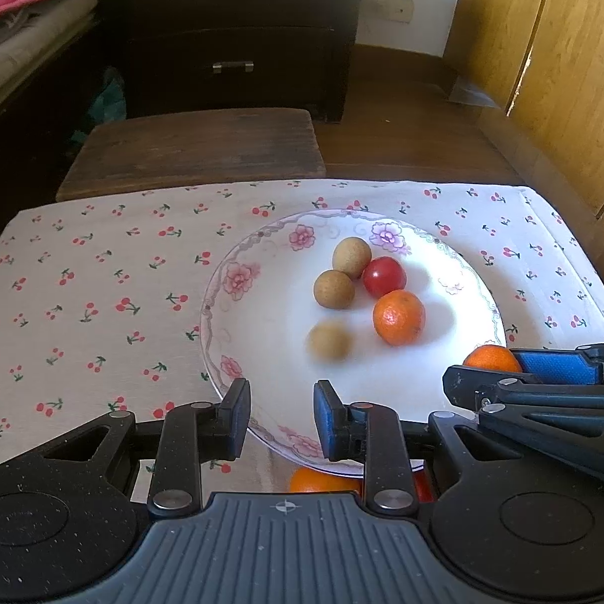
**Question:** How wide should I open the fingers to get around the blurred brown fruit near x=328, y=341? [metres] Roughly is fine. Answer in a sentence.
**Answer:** The blurred brown fruit near x=328, y=341 has a width of 0.03 m.

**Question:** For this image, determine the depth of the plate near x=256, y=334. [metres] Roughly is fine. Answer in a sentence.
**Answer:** Measured from the camera, the plate near x=256, y=334 is 0.23 m away.

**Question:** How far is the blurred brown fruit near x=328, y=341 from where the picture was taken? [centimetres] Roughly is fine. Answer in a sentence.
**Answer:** Along the camera's viewing axis, the blurred brown fruit near x=328, y=341 is 22 cm out.

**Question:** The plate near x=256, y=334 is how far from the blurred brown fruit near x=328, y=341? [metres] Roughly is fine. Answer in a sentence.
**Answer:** The Euclidean distance from the blurred brown fruit near x=328, y=341 to the plate near x=256, y=334 measures 0.04 m.

